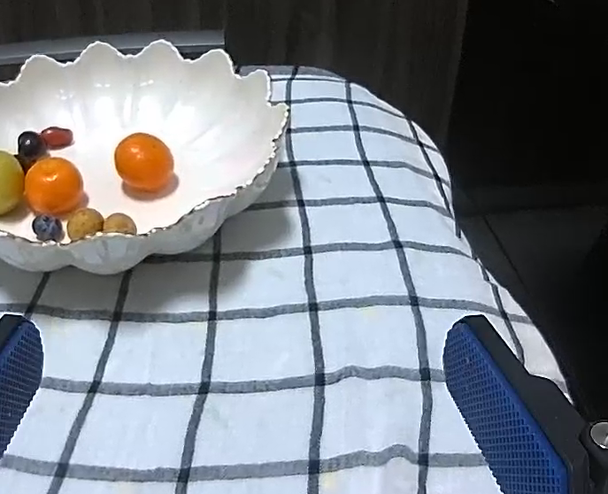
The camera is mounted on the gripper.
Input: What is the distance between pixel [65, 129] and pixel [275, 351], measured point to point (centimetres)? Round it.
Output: Close to 29 centimetres.
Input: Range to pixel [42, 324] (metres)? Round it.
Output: Around 0.31 metres.
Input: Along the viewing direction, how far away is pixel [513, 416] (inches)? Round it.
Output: It's 3 inches away.
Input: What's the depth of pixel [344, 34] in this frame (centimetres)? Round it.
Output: 85 centimetres or so.
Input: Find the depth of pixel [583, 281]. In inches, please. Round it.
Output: About 24 inches from the camera.
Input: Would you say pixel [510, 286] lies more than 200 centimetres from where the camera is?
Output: No
